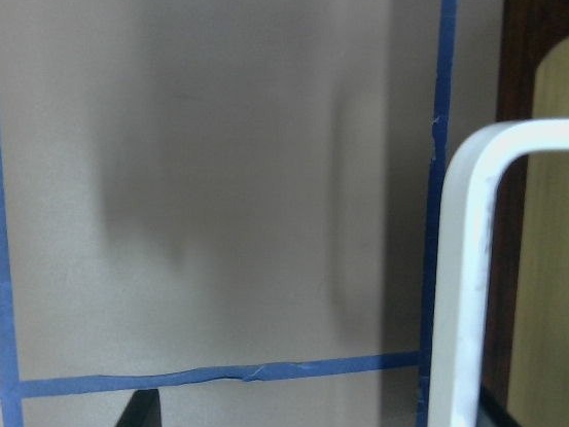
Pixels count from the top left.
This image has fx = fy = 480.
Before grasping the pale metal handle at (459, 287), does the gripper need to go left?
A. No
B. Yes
A
